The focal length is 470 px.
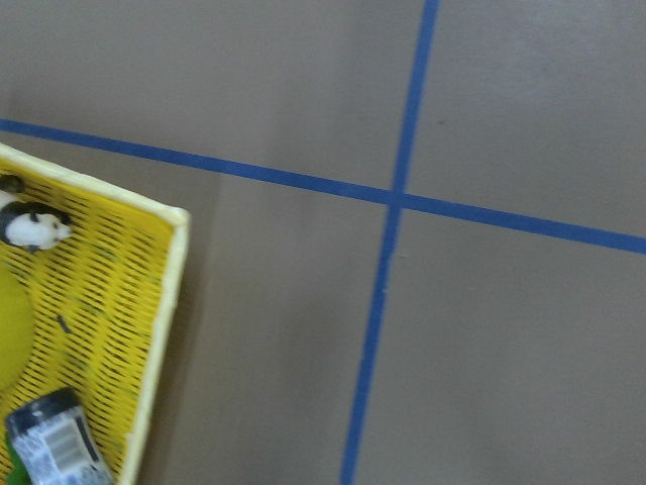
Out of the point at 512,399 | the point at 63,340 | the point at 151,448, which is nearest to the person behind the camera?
the point at 512,399

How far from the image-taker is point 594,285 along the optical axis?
0.302m

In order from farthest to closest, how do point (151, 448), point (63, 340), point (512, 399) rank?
point (63, 340) → point (151, 448) → point (512, 399)

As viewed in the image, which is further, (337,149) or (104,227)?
(104,227)

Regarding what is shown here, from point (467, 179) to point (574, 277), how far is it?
0.309ft

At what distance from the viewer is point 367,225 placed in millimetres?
332

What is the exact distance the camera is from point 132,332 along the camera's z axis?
364mm

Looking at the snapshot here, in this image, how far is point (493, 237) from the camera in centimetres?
31.5

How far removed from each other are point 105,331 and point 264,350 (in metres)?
0.132

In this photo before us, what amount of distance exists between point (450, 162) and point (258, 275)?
160mm

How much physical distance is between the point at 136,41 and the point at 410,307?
0.299 meters

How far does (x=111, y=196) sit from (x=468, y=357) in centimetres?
25.8

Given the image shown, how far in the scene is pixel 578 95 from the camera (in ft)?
0.996

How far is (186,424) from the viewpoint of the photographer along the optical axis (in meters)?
0.356

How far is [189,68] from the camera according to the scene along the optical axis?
36.3cm

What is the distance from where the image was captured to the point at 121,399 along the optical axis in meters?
0.365

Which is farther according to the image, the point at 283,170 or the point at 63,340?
the point at 63,340

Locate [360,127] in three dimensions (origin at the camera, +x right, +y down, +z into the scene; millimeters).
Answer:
(27, -81, 334)

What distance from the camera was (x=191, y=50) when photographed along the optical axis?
36.3cm

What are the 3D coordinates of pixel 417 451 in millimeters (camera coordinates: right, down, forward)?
(66, 147, 326)

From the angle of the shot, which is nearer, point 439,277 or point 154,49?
point 439,277

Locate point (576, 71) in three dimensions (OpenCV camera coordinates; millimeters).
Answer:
(166, -111, 304)

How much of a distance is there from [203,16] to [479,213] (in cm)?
25.6
